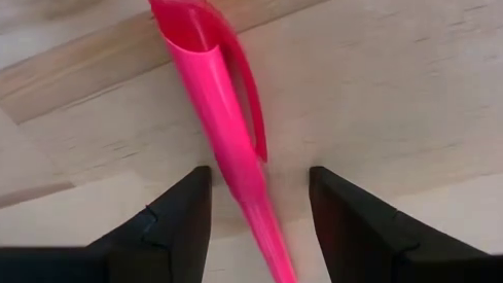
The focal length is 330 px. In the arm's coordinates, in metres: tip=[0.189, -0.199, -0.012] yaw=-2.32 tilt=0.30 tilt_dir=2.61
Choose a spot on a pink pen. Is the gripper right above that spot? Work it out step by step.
Pink pen: at (198, 32)
Going straight down, the gripper lands at: (266, 184)
Offset right in the picture ≈ -0.018 m
Offset up in the picture ≈ 0.056 m
Picture right, in the arm's axes = (cos(yaw), sin(yaw)) = (cos(-2.32), sin(-2.32)) = (-0.681, -0.732)
Picture up, in the arm's axes = (-sin(yaw), cos(yaw)) = (0.732, -0.681)
Move = offset right × picture right + offset up × picture up = -0.018 × (-0.681, -0.732) + 0.056 × (0.732, -0.681) = (0.053, -0.025) m
Goal = tip + move = (0.189, -0.199) + (0.053, -0.025) = (0.242, -0.224) m
Length of the move = √(0.053² + (-0.025)²) = 0.059 m
Lined up (within 0.02 m)? 0.059 ≥ 0.02, so no
